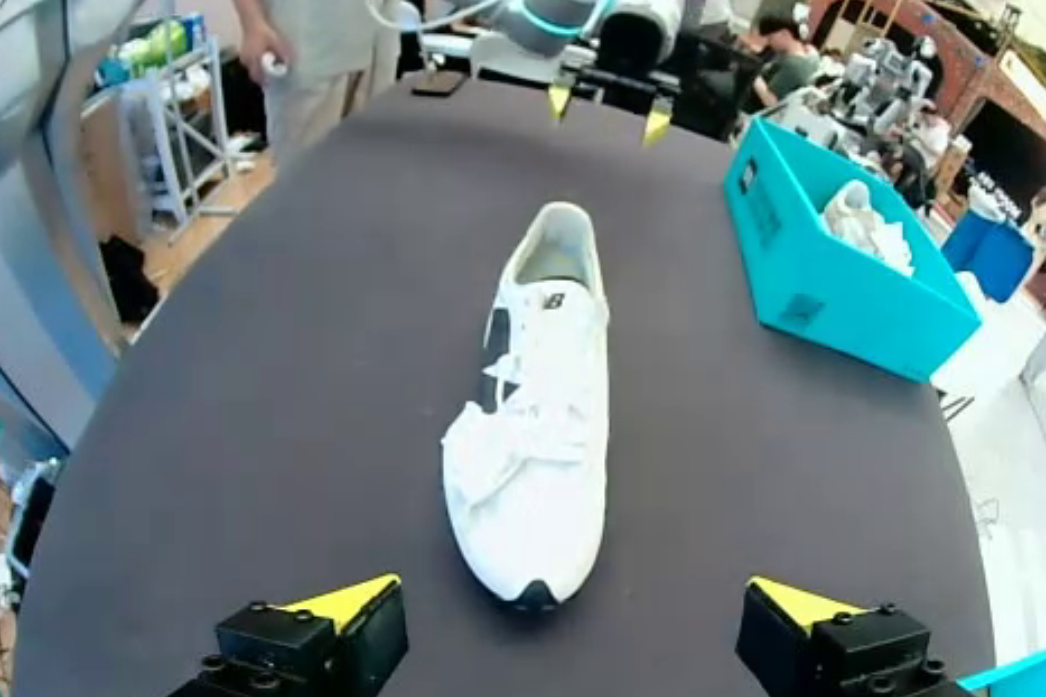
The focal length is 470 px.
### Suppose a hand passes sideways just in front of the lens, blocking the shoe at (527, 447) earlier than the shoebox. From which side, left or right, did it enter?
left

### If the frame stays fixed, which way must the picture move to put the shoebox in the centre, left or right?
left

